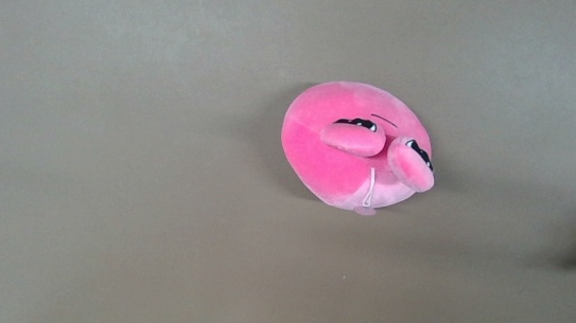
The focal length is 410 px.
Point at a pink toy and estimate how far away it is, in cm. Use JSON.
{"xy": [358, 146], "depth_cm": 38.5}
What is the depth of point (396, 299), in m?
0.633
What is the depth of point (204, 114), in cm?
57.1
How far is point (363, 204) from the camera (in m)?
0.482
